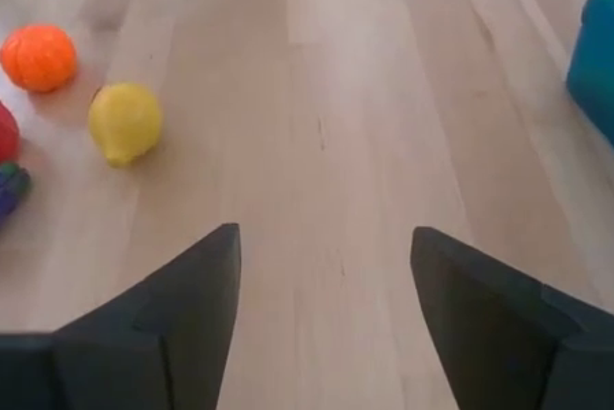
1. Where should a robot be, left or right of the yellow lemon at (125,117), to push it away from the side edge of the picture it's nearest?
left
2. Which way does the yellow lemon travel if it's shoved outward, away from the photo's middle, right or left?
left
